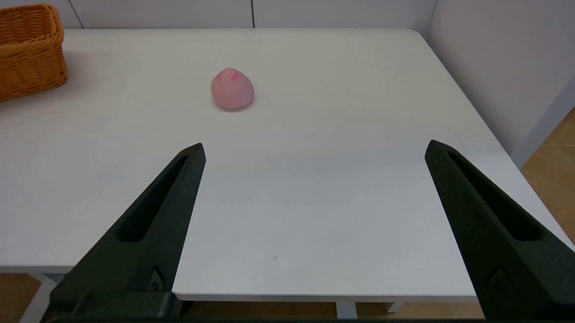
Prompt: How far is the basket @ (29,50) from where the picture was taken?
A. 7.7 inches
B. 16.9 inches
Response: B.

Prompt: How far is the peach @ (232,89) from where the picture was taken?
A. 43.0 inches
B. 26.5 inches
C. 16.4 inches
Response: C.

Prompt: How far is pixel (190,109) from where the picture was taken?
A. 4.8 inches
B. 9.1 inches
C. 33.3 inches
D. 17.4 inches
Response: D.

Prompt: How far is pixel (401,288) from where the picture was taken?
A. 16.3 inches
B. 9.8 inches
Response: B.

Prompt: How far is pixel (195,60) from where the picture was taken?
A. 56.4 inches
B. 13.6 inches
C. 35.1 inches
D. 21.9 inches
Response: D.

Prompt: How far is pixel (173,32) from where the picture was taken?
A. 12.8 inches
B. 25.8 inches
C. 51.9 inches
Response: B.

